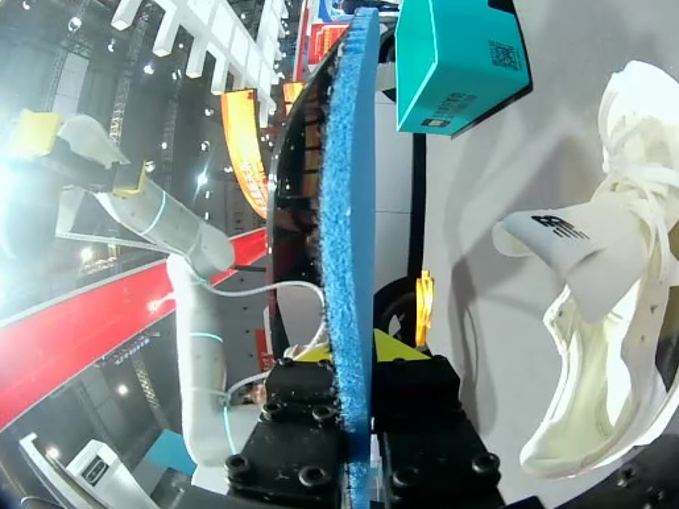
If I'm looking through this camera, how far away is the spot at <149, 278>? 433.7 cm
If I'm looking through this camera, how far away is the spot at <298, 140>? 255.7 cm
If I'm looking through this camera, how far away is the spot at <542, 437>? 12.0 cm
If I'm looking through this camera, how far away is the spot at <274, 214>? 262.8 cm
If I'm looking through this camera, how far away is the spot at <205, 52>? 456.7 cm
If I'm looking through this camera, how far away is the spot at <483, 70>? 26.1 cm
